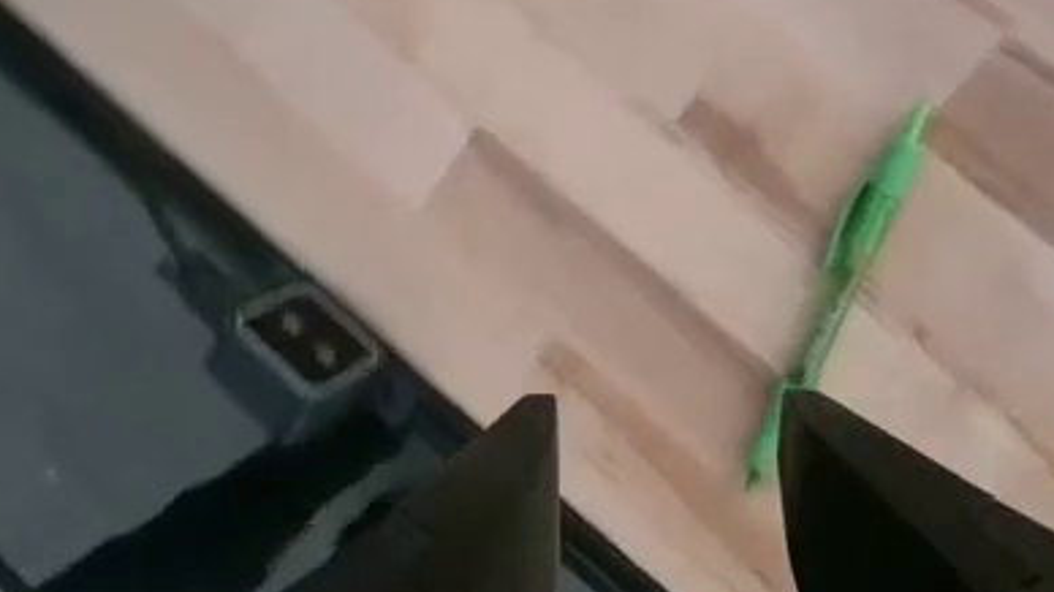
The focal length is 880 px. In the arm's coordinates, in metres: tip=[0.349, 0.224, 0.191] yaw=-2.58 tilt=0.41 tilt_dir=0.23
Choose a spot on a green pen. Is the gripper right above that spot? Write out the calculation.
Green pen: pixel (865, 224)
Spot straight below the gripper: (848, 209)
Error right in the image ≈ 0.006 m
Error up in the image ≈ -0.004 m
Image right, in the arm's axes = (cos(yaw), sin(yaw)) = (cos(-2.58), sin(-2.58)) = (-0.846, -0.533)
Image up, in the arm's axes = (-sin(yaw), cos(yaw)) = (0.533, -0.846)
Move = error right × image right + error up × image up = 0.006 × (-0.846, -0.533) + (-0.004) × (0.533, -0.846) = (-0.007, 0.000) m
New position = tip + move = (0.349, 0.224) + (-0.007, 0.000) = (0.342, 0.224) m
Distance to move = √((-0.007)² + 0.000²) = 0.007 m
Lined up (within 0.02 m)? 0.007 < 0.02, so yes
